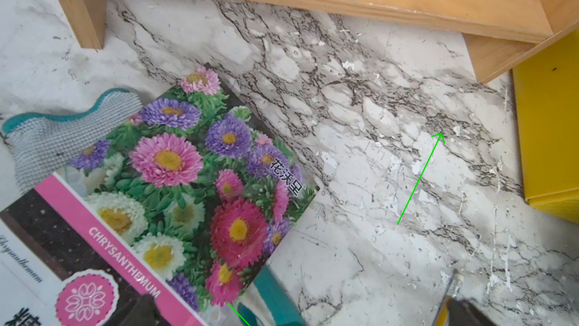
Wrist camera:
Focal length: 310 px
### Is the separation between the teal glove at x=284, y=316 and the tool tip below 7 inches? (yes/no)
yes

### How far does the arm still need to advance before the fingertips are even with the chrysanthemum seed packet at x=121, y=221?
2.3 inches or so.

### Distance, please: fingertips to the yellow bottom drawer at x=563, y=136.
11.4 inches in a straight line.

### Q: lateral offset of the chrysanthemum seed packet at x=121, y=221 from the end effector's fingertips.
About 3.5 inches to the left.

